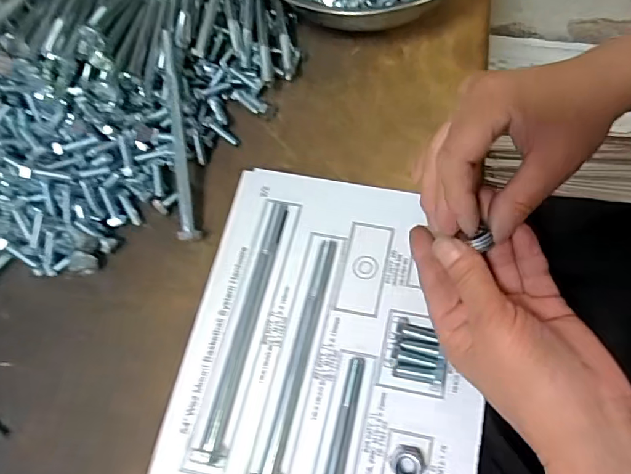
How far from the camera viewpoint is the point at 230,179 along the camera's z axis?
404mm

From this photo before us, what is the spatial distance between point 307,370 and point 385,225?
11.2cm

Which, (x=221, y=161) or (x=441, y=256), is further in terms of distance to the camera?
(x=221, y=161)

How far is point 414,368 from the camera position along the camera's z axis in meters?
0.303

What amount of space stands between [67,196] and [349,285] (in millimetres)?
222

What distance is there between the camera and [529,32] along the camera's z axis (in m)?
0.893

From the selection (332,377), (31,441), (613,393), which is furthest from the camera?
(31,441)

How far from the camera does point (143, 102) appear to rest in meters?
0.404

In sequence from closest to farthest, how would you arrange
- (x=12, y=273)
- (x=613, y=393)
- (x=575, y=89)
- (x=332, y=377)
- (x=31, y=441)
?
(x=613, y=393) → (x=575, y=89) → (x=332, y=377) → (x=31, y=441) → (x=12, y=273)

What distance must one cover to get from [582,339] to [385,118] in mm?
236

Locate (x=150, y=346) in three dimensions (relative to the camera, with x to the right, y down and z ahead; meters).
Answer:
(-0.111, 0.075, 0.368)

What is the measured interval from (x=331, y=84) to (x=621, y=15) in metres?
0.744

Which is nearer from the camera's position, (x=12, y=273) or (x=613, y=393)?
(x=613, y=393)

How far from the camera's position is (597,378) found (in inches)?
8.17

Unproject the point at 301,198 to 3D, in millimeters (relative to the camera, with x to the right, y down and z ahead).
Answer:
(-7, -30, 366)

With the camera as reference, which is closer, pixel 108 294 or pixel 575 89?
pixel 575 89

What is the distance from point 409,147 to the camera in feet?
1.221

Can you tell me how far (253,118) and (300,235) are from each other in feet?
0.406

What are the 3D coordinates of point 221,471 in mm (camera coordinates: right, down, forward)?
(-53, 141, 316)

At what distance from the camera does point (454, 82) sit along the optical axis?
389 millimetres

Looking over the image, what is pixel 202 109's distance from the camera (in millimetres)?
417

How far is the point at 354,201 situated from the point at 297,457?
17.1 cm

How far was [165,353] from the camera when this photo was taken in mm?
362
